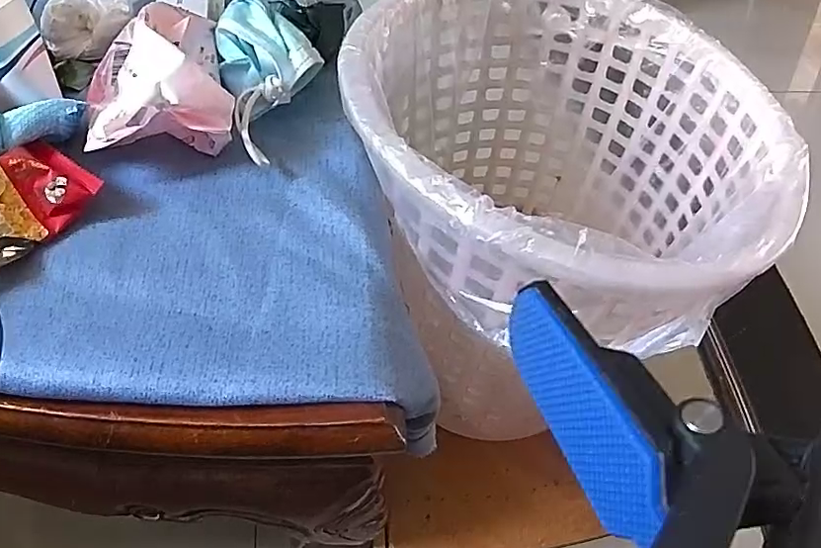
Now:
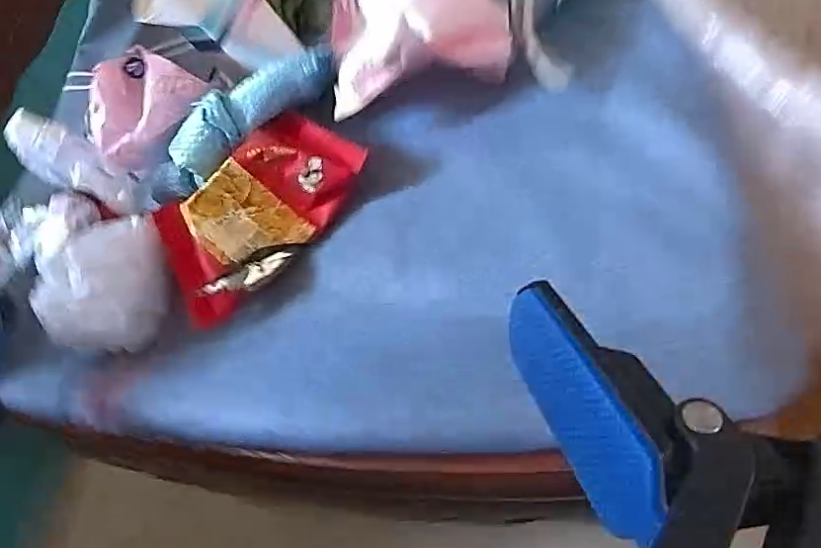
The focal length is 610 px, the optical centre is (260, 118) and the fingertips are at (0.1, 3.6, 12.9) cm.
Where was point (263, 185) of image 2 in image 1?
[16, 189]
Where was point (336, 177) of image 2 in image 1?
[75, 195]
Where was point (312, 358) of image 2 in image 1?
[36, 328]
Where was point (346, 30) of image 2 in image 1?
[99, 95]
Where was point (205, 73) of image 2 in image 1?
out of view
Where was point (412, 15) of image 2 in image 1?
[165, 87]
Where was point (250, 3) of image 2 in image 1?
[35, 50]
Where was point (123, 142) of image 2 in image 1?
out of view
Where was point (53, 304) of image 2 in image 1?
out of view
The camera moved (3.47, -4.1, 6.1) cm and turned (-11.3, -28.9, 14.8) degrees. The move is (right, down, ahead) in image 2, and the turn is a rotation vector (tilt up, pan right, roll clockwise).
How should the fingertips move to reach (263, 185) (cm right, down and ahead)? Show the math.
Same point in image 1: (16, 189)
Lens distortion: too large to triangulate
Estimated depth ≈ 25.0 cm
Right of the camera = (x - centre x) * depth / focal length = (263 - 260) * 25.0 / 610 = 0.1 cm
Down from the camera = (y - centre y) * depth / focal length = (185 - 118) * 25.0 / 610 = 2.7 cm
Offset = (right, down, depth) - fingertips = (0.1, 2.7, 25.0) - (0.1, 3.6, 12.9) = (0.0, -0.9, 12.1) cm
Between the fingers? no
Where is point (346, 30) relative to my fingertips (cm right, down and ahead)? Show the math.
Same point in image 1: (99, 95)
Lens distortion: small
With the camera's turn undone = (99, 95) rotated by (11.3, 28.9, -14.8) degrees = (394, -26)
Parallax in y = -26 - 30 = -56 px
Pixels from centre = -26 - 118 = -144 px
Depth = (focal length * move down - pixels from centre * move ahead) / parallax = (610 * (-4.1) - (-144) * 6.1) / (-56) = (-2501 - (-878.4)) / (-56) = -1622.6 / (-56) = 29.0 cm
Right of the camera = (x - centre x) * depth / focal length = (346 - 260) * 29.0 / 610 = 4.1 cm
Down from the camera = (y - centre y) * depth / focal length = (30 - 118) * 29.0 / 610 = -4.2 cm
Offset = (right, down, depth) - fingertips = (4.1, -4.2, 29.0) - (0.1, 3.6, 12.9) = (4.0, -7.8, 16.1) cm
Between the fingers? no
